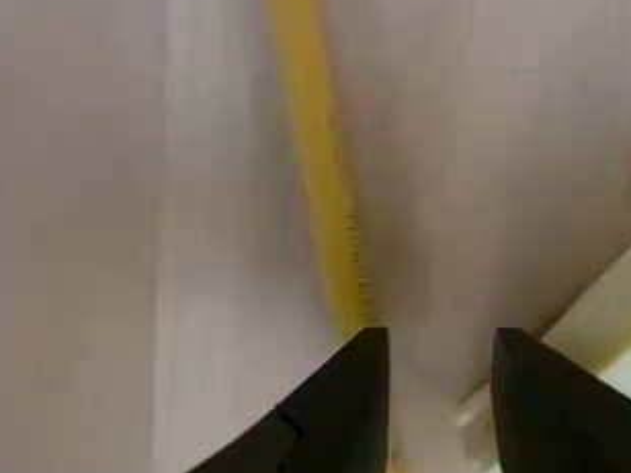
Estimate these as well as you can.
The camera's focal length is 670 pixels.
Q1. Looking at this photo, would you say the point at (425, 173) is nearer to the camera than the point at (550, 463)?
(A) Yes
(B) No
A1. B

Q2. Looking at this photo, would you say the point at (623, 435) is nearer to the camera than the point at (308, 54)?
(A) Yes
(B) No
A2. A

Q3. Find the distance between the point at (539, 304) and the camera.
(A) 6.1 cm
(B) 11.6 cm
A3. B

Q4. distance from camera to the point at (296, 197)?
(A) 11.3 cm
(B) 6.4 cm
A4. A

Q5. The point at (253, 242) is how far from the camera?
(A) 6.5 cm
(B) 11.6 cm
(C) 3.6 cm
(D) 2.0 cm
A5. B

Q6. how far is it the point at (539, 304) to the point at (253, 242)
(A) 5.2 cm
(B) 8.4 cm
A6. A

